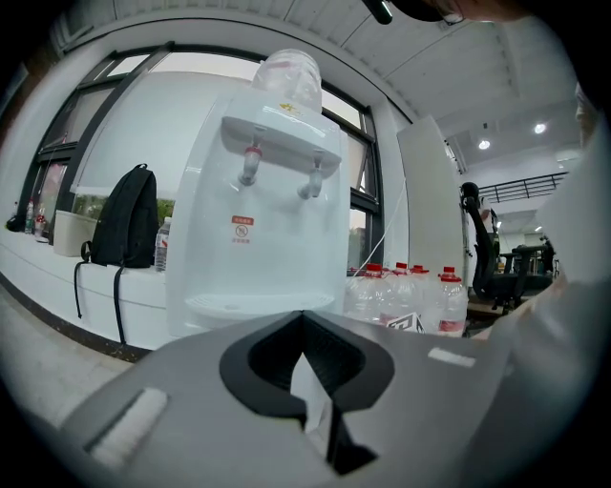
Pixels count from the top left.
<question>Depth reading at pixel <367, 202> (millimeters)? Reply in plain English.</question>
<answer>The distance between the camera and pixel <367, 202> comes out to 1244 mm.</answer>
<question>If I'm looking through this camera, how far away is pixel <433, 218> (millimeters)? Reply in plain English.</question>
<answer>The camera sees pixel <433, 218> at a depth of 869 mm.</answer>
<question>distance from camera to pixel <371, 313> (millimeters)? Reply in plain English.</question>
<answer>From the lens, pixel <371, 313> is about 555 mm away.</answer>
<question>distance from camera to pixel <431, 214> (millimeters)? Reply in plain English.</question>
<answer>Looking through the camera, pixel <431, 214> is about 890 mm away.</answer>
<question>How far is pixel <333, 278> beyond pixel <187, 234> as seen from the camera (millimeters)? Reply in plain English.</question>
<answer>The extra depth of pixel <333, 278> over pixel <187, 234> is 103 mm.</answer>
